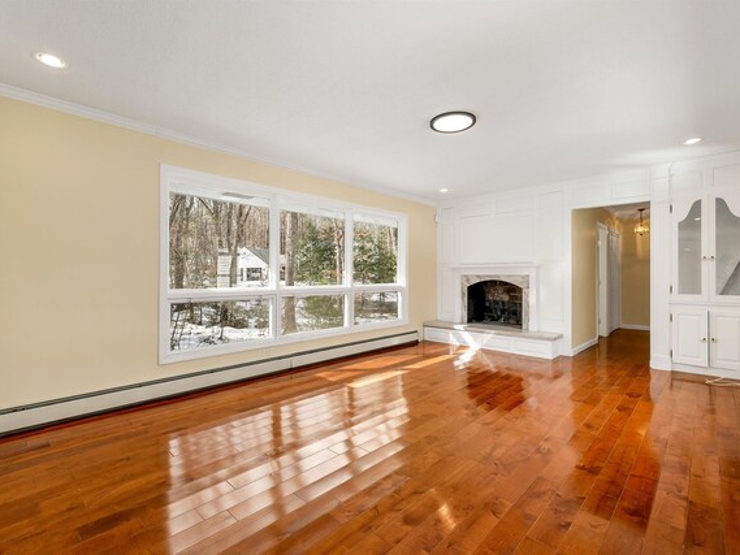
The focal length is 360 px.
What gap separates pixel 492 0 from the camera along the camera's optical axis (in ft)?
6.16

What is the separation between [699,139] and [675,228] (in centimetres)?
118

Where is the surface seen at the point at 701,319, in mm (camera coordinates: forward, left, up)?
(4360, -4012, -503)

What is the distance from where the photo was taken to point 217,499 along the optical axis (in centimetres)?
199

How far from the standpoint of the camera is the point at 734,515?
73.0 inches

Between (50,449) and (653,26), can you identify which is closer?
(653,26)

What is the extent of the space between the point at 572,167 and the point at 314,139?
11.0 ft

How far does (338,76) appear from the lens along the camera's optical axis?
2602mm

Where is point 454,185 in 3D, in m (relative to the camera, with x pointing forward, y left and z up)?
(5.67, -1.33, 1.45)

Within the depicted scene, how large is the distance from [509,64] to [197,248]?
3356 millimetres

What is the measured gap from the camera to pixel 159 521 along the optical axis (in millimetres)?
1808

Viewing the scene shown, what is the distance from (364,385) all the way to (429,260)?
11.3 ft

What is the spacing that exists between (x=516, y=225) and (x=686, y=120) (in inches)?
109

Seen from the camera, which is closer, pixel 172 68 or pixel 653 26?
pixel 653 26

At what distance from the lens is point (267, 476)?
7.26 feet

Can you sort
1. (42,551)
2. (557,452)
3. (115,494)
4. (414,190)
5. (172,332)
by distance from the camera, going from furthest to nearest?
(414,190)
(172,332)
(557,452)
(115,494)
(42,551)

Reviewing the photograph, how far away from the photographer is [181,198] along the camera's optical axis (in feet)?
12.4

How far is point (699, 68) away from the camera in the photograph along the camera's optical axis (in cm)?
248

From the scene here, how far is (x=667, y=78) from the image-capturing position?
2.61 m

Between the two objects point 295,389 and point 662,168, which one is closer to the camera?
point 295,389

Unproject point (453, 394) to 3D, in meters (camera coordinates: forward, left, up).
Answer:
(3.70, -0.85, -1.20)

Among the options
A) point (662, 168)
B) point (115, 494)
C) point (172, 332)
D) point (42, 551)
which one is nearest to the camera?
point (42, 551)

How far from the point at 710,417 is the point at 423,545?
3062 mm
